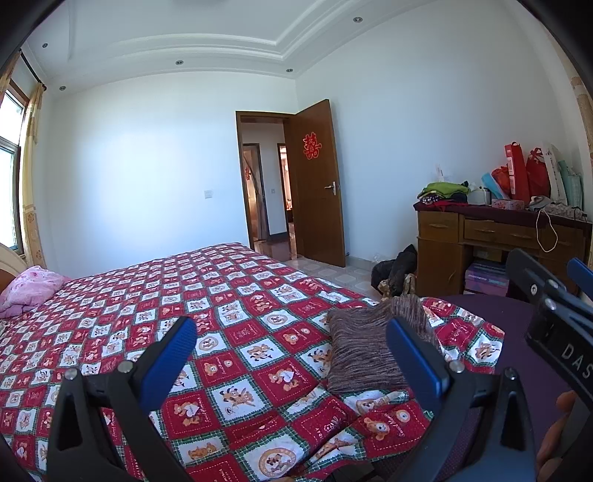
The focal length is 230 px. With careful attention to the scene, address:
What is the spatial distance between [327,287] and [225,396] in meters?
0.495

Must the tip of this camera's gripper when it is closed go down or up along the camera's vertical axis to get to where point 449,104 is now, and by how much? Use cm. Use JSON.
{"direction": "up", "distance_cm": 119.1}

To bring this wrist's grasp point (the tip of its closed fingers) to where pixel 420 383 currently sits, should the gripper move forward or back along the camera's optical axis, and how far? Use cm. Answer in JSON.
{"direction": "back", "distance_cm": 6.2}

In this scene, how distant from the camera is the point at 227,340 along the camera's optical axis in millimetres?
493

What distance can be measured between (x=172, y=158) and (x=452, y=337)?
268.5cm

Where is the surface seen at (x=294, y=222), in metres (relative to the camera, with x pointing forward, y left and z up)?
(3.280, -0.075, 0.447)

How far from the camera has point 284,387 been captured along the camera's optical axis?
1.129 feet

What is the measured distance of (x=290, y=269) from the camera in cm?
95.8

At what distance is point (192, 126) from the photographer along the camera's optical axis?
2.150 metres

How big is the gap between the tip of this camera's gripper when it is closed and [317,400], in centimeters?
23.1

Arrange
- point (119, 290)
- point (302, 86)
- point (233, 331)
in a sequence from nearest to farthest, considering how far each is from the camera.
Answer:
point (233, 331), point (119, 290), point (302, 86)

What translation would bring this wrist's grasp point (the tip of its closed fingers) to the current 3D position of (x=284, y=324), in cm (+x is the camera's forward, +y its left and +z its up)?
(40.9, 1.3, -14.1)

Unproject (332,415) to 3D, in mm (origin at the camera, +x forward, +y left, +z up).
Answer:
(250, -59, -221)

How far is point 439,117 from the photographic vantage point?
49.74 inches

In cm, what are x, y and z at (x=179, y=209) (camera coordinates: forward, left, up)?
(226.4, 120.7, 48.2)

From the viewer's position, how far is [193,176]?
7.479 feet

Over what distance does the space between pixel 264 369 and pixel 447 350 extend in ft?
1.177

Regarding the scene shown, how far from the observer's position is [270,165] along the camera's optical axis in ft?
14.530

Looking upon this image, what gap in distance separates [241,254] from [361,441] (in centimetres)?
115.5

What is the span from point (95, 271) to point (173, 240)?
101.1 cm

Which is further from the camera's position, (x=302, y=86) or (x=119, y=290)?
(x=302, y=86)

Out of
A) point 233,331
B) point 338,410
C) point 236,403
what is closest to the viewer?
point 338,410

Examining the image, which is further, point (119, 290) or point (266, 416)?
point (119, 290)

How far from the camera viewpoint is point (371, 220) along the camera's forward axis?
2.230 meters

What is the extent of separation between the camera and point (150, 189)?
2043 mm

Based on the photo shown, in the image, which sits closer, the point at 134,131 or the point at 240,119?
the point at 134,131

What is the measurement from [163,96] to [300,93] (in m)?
1.835
